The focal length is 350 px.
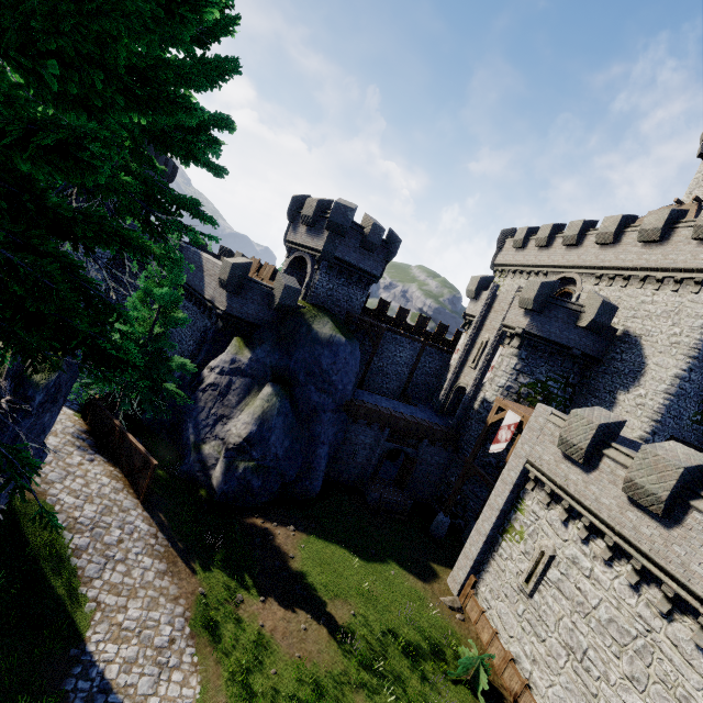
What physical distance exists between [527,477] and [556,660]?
6.75 metres

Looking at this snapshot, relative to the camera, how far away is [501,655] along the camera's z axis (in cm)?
1510

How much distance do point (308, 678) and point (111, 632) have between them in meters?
6.50

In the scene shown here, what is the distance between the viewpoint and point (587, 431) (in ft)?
45.7

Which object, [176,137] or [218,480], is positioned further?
[218,480]

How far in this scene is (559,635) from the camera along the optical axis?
1341cm

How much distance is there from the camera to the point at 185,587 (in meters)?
13.0

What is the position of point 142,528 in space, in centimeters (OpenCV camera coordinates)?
(-827, 701, 1389)

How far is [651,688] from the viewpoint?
10.6 m

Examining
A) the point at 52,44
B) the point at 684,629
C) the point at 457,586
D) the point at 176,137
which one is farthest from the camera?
the point at 457,586

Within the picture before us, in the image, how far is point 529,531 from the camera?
15945mm

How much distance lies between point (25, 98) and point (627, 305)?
88.7 feet

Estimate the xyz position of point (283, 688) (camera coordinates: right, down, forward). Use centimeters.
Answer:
(-220, 1097, 1145)

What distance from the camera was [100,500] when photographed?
45.3ft

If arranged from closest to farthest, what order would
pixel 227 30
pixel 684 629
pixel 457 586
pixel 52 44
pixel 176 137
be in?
1. pixel 52 44
2. pixel 176 137
3. pixel 227 30
4. pixel 684 629
5. pixel 457 586

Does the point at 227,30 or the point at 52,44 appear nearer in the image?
the point at 52,44

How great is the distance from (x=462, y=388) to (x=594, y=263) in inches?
496

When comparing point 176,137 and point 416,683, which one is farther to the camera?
point 416,683

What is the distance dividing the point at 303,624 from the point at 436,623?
6.43 metres

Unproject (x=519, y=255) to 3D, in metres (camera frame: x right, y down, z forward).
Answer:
(15.29, -8.78, 32.09)

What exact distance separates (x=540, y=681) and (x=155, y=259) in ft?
63.0

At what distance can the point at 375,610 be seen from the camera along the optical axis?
15.4 metres

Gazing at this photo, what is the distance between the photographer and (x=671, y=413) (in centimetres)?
1811
